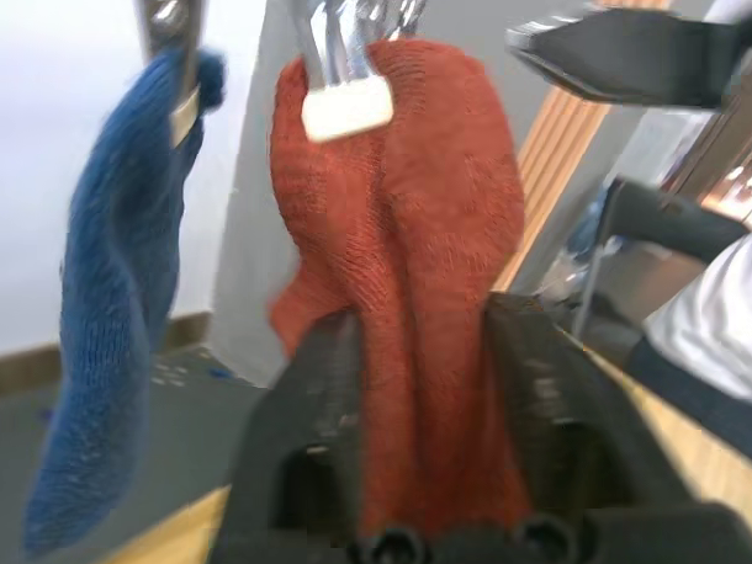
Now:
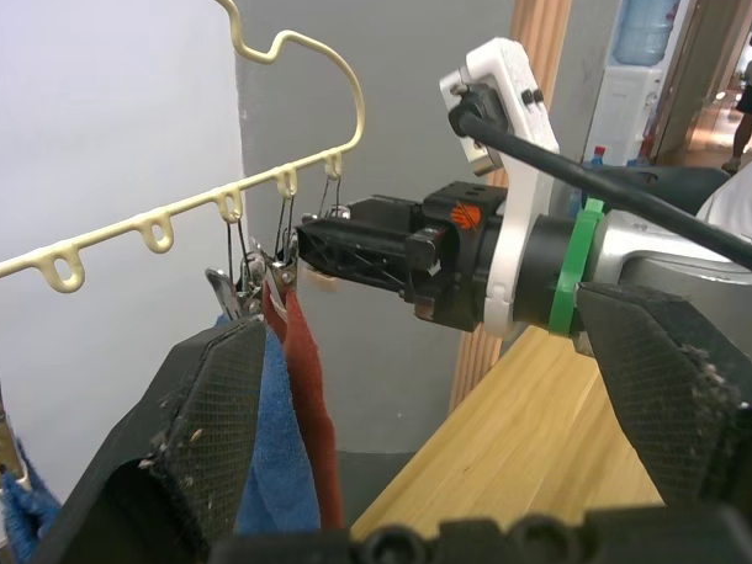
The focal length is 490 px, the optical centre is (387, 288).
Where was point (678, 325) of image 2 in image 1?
on the gripper
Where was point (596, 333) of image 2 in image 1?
on the gripper
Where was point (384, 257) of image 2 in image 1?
moved
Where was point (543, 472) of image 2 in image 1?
hidden
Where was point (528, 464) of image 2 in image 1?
hidden
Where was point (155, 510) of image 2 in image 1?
on the gripper
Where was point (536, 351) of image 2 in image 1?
hidden
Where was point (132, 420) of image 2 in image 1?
on the gripper
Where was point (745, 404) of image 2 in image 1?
on the gripper
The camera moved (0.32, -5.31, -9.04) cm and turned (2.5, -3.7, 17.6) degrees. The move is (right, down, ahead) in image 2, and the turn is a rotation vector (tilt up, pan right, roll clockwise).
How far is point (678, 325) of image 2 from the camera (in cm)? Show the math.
In image 1: it moves with the camera, so can't triangulate
Depth ≈ 7.6 cm
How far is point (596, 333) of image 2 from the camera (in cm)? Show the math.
In image 1: it moves with the camera, so can't triangulate
Depth ≈ 10.1 cm
